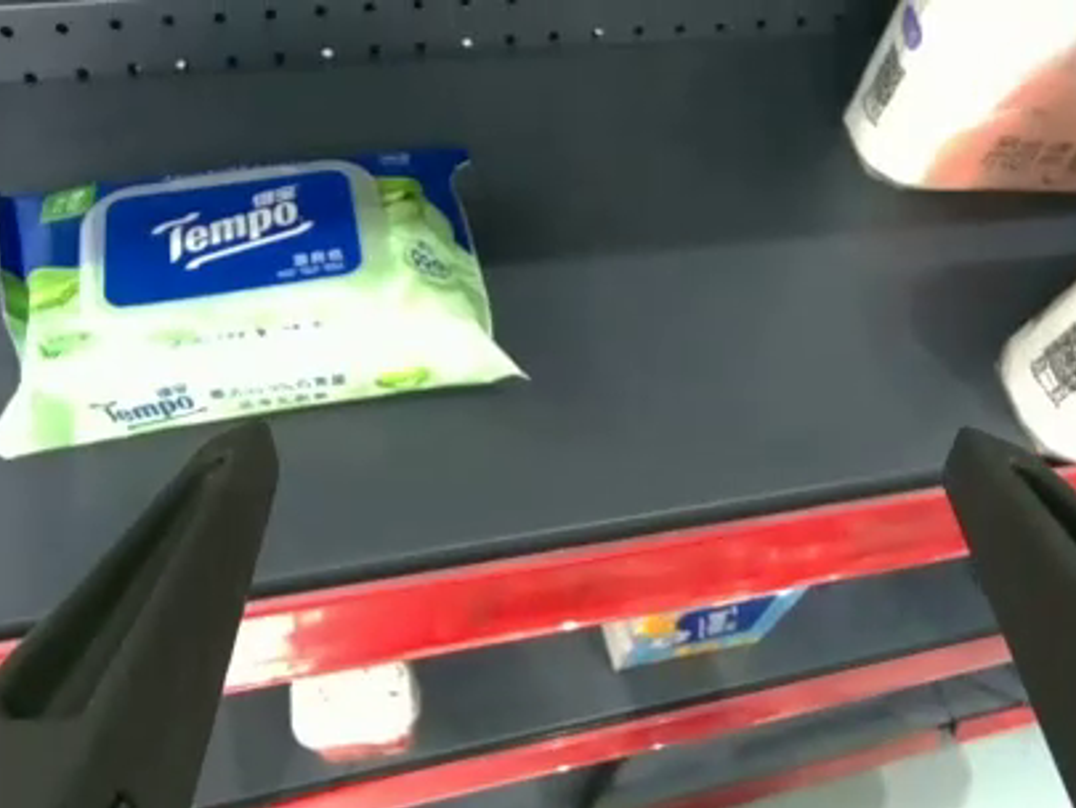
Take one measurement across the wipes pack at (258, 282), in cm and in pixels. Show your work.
Real size ≈ 17.8 cm
Edges: (6, 322), (471, 249)
Size in the image = √((471 − 6)² + (322 − 249)²) = 471 px
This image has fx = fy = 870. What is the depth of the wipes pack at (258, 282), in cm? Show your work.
Depth = focal length × real size / size in the image = 870 × 17.8 / 471 = 32.9 cm
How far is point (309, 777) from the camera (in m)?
0.667
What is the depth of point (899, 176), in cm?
43.5
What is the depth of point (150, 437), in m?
0.337
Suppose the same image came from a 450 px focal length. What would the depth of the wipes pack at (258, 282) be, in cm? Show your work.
Depth = focal length × real size / size in the image = 450 × 17.8 / 471 = 17.0 cm
